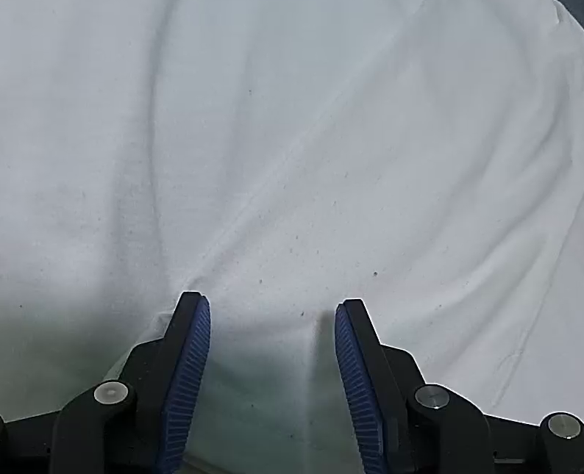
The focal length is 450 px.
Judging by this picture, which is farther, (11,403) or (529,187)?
(529,187)

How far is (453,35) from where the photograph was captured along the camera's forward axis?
0.713 feet

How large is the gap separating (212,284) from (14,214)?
2.02 inches

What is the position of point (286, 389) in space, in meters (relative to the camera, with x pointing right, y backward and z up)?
(-0.001, -0.111, -0.039)

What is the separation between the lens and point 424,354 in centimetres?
13.2

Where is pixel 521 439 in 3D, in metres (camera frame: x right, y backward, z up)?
(0.043, -0.071, -0.039)

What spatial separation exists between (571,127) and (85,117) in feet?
0.911

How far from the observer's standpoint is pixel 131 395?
0.245 feet

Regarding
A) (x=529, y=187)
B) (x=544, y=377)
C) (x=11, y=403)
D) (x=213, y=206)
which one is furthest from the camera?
(x=529, y=187)

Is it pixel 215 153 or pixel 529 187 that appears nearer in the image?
pixel 215 153

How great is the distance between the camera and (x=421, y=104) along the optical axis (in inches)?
6.89

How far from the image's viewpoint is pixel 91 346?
93 mm

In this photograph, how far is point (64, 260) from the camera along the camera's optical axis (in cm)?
9.2

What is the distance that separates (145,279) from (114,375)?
24mm

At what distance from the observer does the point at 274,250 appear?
0.400 ft

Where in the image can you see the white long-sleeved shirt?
[195, 40]

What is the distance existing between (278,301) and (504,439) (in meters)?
0.066

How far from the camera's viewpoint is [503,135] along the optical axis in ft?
0.651
